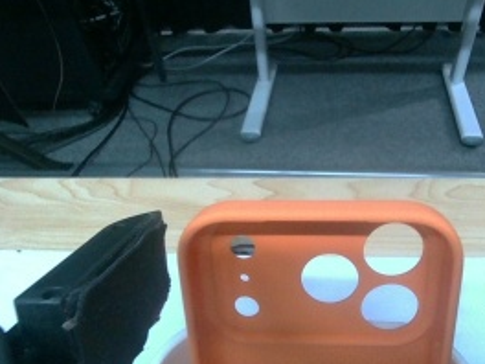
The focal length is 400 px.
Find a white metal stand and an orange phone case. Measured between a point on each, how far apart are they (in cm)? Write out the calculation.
White metal stand: pixel (462, 102), depth ~ 146.6 cm
Orange phone case: pixel (322, 313), depth ~ 12.1 cm
Offset across the image ~ 73.9 cm
Depth offset = 146.6 - 12.1 = 134.5 cm
Total distance = sqrt(offset across the image**2 + depth offset**2) = sqrt(73.9**2 + 134.5**2) = 153.5 cm
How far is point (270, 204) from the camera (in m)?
0.108
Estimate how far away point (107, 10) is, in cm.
149.6
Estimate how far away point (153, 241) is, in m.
0.085
